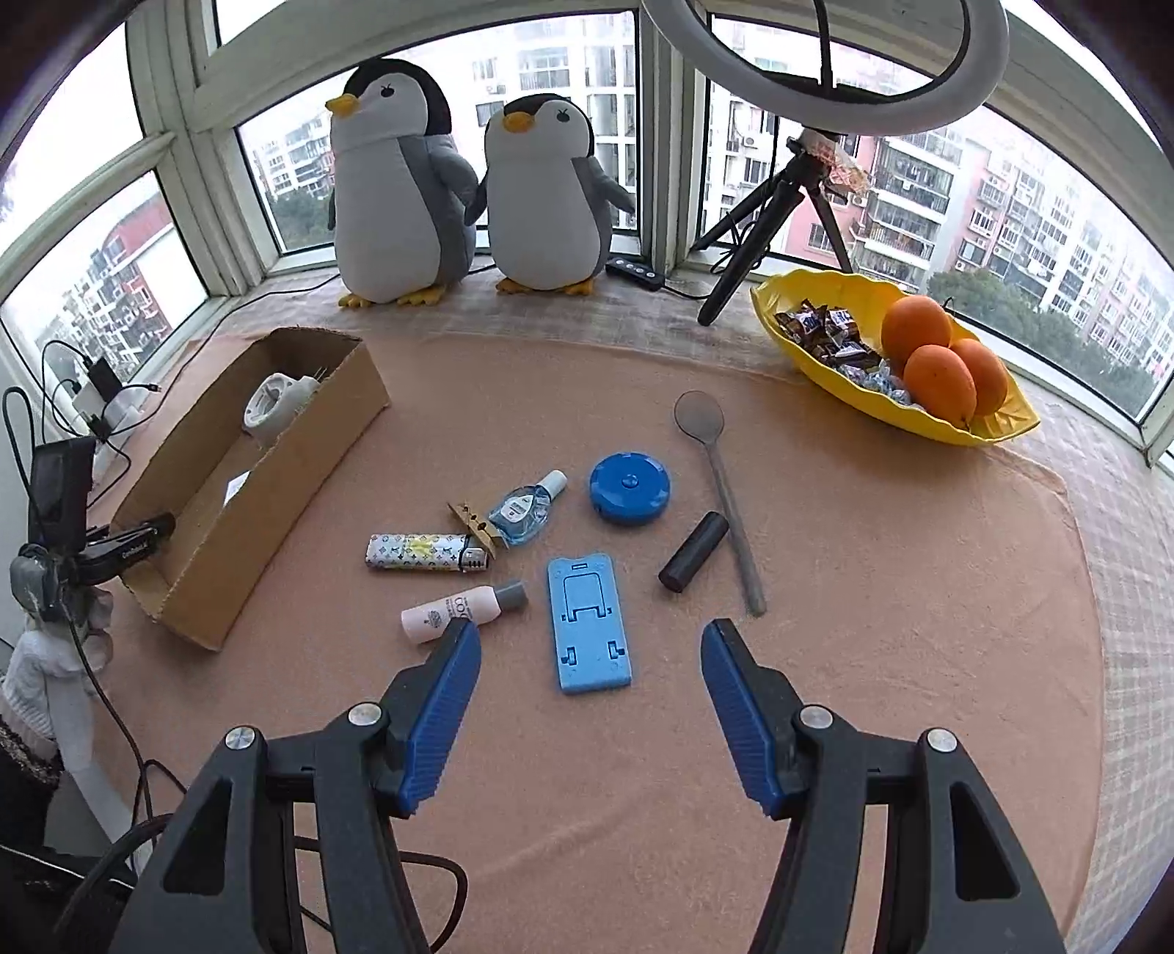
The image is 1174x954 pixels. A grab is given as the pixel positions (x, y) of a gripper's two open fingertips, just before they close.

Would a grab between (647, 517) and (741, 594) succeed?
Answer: No

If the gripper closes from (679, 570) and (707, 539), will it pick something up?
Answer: No

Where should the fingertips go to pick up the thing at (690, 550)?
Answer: [[668, 537], [721, 573]]

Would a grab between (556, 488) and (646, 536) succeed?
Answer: No

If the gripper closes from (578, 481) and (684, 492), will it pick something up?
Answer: Yes

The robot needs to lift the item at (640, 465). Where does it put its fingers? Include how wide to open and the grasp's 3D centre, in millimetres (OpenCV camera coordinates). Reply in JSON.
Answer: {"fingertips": [[575, 489], [684, 495]], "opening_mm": 69, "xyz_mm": [26, -11, 287]}

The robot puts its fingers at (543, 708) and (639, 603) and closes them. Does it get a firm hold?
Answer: No

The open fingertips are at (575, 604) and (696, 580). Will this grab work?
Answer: No

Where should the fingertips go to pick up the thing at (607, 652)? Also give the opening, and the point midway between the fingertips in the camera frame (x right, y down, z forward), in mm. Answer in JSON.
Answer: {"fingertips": [[541, 638], [639, 622]], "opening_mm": 54, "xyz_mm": [1, 66, 240]}

